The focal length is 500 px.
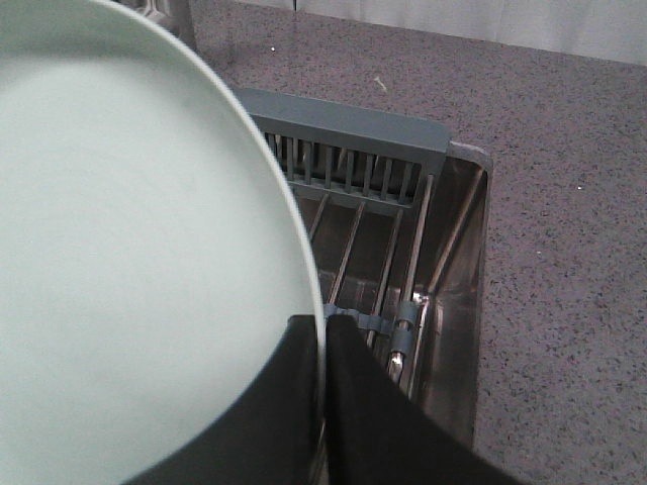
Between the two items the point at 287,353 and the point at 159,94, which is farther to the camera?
the point at 159,94

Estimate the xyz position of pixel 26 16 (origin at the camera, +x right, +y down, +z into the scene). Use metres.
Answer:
(-0.084, -0.059, 0.145)

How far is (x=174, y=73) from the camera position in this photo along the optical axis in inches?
5.45

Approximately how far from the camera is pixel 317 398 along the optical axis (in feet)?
0.34

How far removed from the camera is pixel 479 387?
0.25 m

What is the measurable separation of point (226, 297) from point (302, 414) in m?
0.07

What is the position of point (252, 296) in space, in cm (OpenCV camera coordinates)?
(-1.9, 2.1, 13.7)

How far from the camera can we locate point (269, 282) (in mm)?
135

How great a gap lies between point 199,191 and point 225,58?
36.8 centimetres

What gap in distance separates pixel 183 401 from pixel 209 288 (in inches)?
1.29

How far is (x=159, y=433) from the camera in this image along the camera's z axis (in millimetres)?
141

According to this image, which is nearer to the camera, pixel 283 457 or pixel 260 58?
pixel 283 457

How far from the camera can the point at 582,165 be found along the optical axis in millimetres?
375

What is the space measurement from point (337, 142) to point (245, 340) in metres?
0.29

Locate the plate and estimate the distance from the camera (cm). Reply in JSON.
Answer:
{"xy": [132, 254], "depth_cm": 14.8}

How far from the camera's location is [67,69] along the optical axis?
0.15 metres

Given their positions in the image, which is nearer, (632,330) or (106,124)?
(106,124)

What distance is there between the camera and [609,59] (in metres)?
0.48
